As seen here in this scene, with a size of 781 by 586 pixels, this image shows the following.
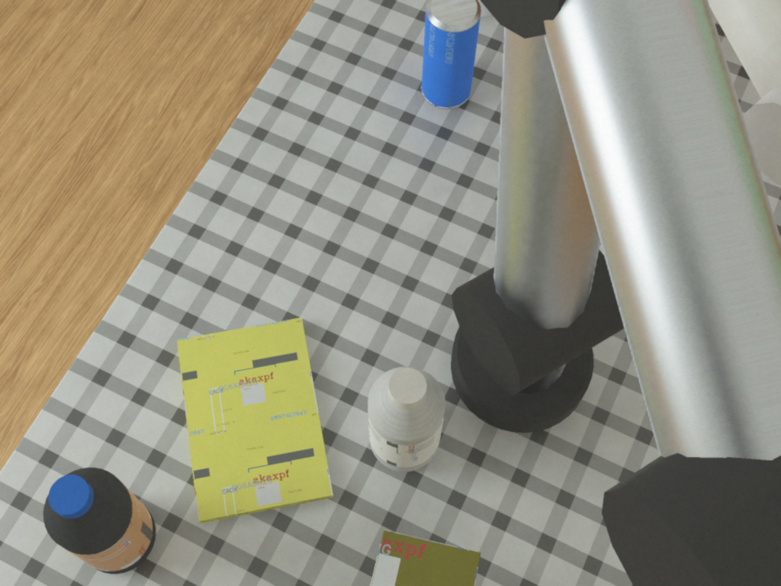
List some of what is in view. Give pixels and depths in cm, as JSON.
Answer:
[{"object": "book", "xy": [252, 420], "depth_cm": 91.8}, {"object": "bottle", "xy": [99, 520], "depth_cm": 76.6}]

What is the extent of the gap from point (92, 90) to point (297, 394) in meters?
1.443

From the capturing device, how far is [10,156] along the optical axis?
2.085m

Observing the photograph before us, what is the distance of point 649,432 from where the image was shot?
0.925 m

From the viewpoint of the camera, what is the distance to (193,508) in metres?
0.894

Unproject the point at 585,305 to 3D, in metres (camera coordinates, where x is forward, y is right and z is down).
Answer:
(0.785, 0.152, 0.010)

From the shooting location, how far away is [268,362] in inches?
37.10

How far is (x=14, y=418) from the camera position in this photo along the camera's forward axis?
6.065ft

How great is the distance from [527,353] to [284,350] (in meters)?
0.267

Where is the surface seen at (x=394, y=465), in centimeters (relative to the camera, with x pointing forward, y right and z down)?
(89.3, 0.4, 15.3)

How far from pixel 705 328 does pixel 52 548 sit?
660 mm

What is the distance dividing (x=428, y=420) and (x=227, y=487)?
0.667ft

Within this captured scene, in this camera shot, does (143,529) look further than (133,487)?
No

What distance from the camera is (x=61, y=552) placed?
0.877 meters

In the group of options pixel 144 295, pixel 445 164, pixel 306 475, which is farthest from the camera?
pixel 445 164

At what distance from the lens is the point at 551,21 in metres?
0.469

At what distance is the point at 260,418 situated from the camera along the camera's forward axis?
3.016 feet

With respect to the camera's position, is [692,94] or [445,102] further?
[445,102]
